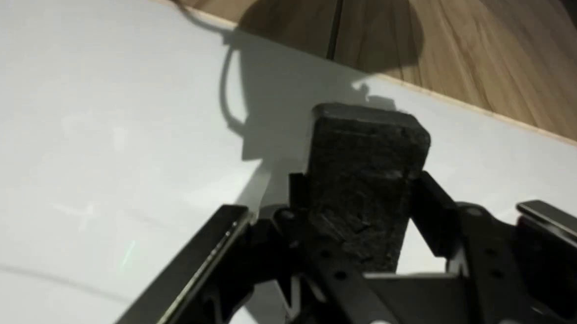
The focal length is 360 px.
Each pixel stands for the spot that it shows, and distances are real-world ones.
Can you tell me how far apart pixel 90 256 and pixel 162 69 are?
219 mm

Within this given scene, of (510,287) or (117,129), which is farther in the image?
(117,129)

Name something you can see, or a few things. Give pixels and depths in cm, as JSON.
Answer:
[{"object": "eraser", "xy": [369, 145], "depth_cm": 14.7}]

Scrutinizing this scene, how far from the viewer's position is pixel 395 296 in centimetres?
8.9

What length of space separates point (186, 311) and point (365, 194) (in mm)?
91

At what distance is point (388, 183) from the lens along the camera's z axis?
0.151 m

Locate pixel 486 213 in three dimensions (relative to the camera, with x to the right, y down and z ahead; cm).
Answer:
(6.9, 1.8, 12.4)

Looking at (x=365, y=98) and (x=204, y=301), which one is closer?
(x=204, y=301)

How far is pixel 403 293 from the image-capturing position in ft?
0.295

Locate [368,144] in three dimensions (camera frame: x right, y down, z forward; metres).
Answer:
(0.033, -0.007, 0.147)

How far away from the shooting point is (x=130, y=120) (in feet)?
1.151

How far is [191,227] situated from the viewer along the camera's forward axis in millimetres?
301

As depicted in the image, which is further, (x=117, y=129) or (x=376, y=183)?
(x=117, y=129)

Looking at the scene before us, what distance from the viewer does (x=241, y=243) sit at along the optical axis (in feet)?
0.364

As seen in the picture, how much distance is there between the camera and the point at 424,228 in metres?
0.150

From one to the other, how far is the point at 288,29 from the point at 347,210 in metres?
0.408

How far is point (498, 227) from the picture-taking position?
12.1cm
